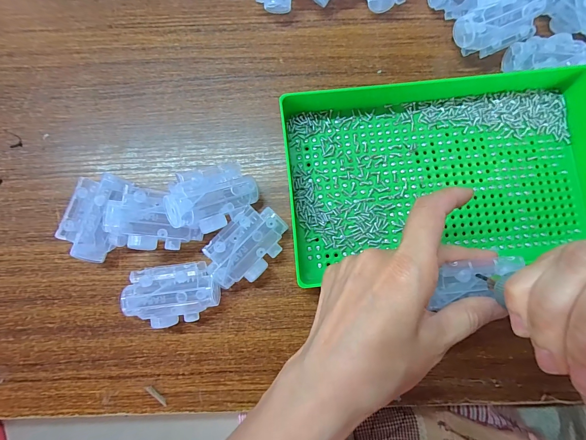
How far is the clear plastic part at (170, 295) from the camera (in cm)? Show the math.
Edges: (119, 303), (220, 288)
Physical span: about 8.0 cm
Apparent span = sqrt((220 - 119)^2 + (303 - 288)^2) = 102 px
Focal length: about 300 px
Distance = focal length * physical span / apparent span = 300 * 8.0 / 102 = 23.5 cm
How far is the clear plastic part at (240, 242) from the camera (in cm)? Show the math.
Edges: (279, 216), (214, 280)
Physical span: about 7.3 cm
Apparent span = sqrt((279 - 214)^2 + (280 - 216)^2) = 91 px
Distance = focal length * physical span / apparent span = 300 * 7.3 / 91 = 24.1 cm
